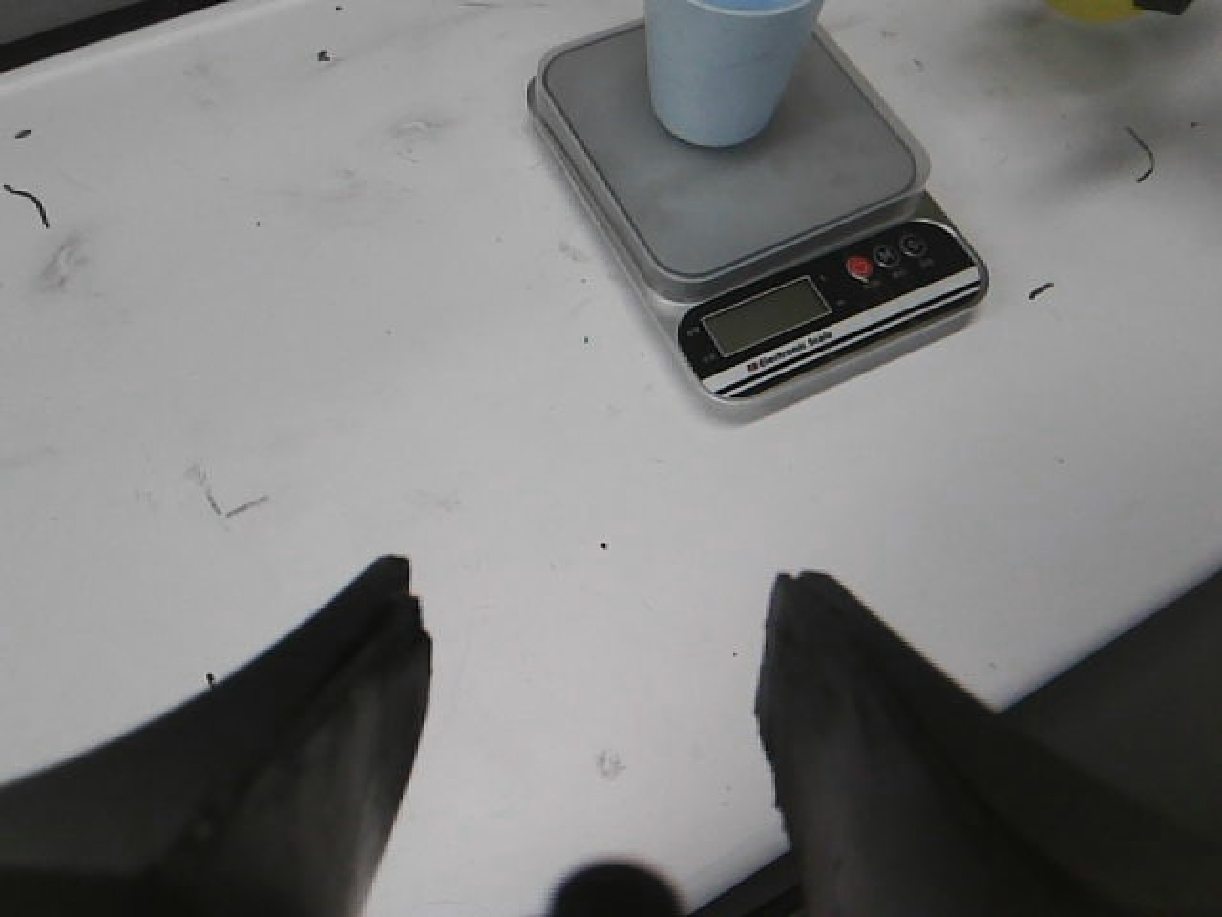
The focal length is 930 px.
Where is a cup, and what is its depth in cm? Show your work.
Location: (722, 56)
Opposite edges: (650, 73), (791, 73)
Size in pixels = 791 - 650 = 141 px
Real size: about 5.9 cm
Distance = focal length * real size / size in pixels = 930 * 5.9 / 141 = 38.9 cm
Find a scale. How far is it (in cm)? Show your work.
Location: (791, 258)
Opposite edges: (624, 268), (886, 108)
Size in pixels = sqrt((886 - 624)^2 + (268 - 108)^2) = 307 px
Real size: about 14.7 cm
Distance = focal length * real size / size in pixels = 930 * 14.7 / 307 = 44.5 cm
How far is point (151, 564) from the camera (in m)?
0.36
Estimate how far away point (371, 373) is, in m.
0.40
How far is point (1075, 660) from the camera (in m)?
0.36
